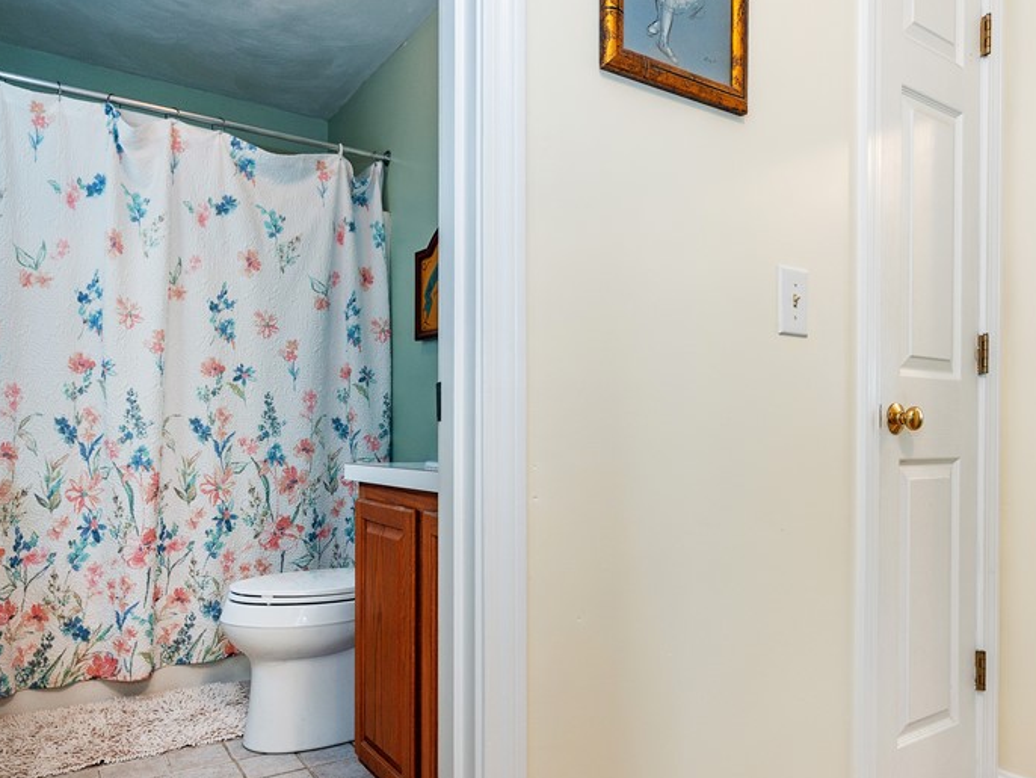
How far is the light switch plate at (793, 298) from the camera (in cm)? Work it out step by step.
Edges: (793, 267), (793, 337)
True size ≈ 12.8 cm
Size in pixels = 337 - 267 = 70 px
Focal length ≈ 730 px
Depth = focal length × true size / size in pixels = 730 × 12.8 / 70 = 133.5 cm
